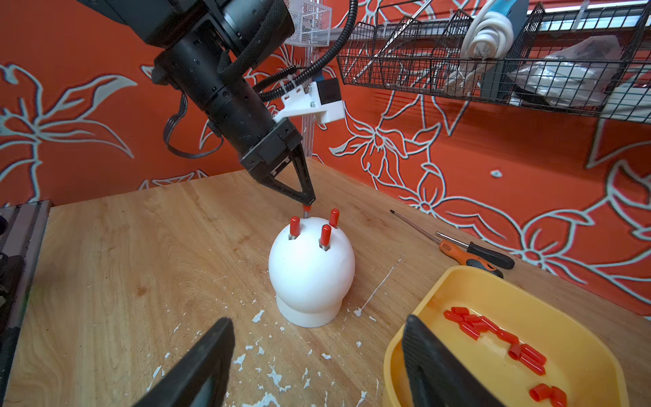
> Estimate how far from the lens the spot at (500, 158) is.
About 0.49 metres.
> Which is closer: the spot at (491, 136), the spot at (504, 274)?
Going with the spot at (504, 274).
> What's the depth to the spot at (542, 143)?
Around 0.44 metres.
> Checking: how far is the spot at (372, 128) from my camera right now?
It's 0.71 metres away.
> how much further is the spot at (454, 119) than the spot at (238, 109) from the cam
Estimated 0.30 metres.
